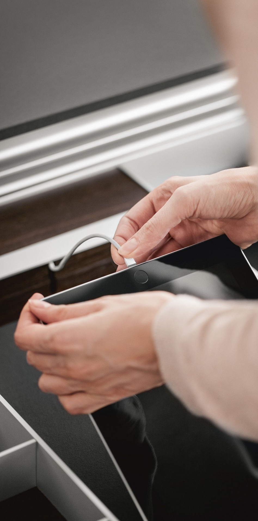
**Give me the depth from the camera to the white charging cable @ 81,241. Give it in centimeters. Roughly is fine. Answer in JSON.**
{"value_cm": 59}

